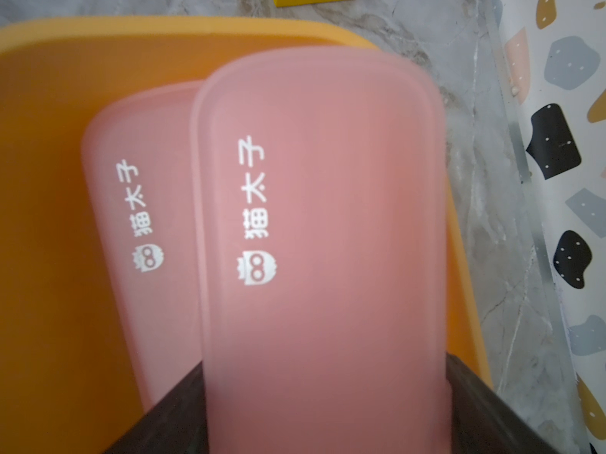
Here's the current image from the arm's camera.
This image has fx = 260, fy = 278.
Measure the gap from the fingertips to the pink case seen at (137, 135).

About 4 in straight-line.

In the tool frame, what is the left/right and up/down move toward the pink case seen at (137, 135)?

It's 3 in to the left and 3 in up.

